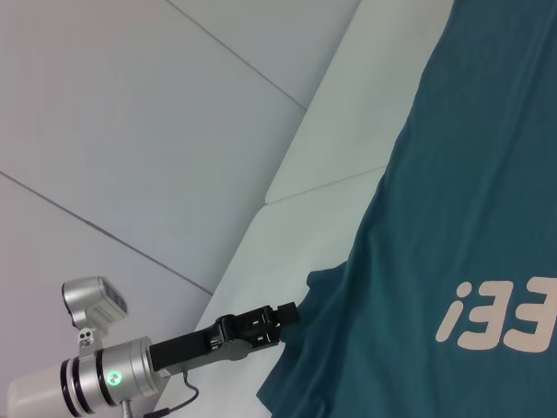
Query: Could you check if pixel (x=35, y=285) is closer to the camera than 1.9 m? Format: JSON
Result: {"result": true}
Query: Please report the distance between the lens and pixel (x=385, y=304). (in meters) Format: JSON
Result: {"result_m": 0.510}
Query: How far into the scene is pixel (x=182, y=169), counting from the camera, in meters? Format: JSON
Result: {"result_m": 0.940}
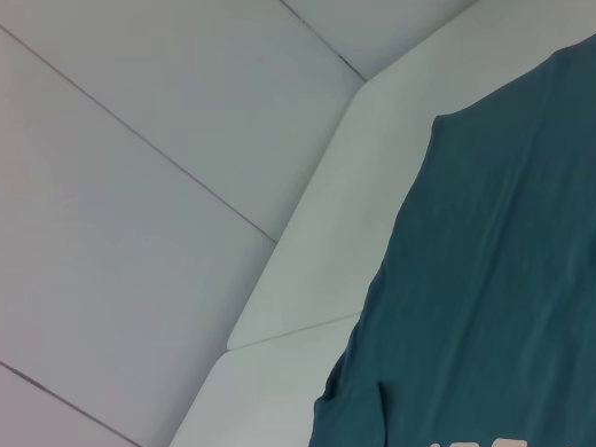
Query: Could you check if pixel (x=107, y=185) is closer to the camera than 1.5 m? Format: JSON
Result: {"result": true}
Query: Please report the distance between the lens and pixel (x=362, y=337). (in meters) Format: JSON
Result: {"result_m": 0.706}
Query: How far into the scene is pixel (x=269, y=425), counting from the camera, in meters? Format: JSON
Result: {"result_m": 0.753}
